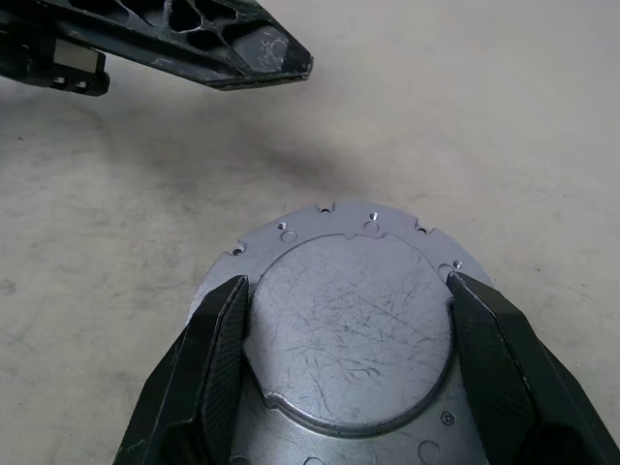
Of point (158, 147) and the lid at (349, 321), the one nearer the lens is the lid at (349, 321).
The segment joining point (158, 147) and the lid at (349, 321) has a length of 12.7 cm.
From where the picture was taken, point (549, 404) is about 6.2 cm away.
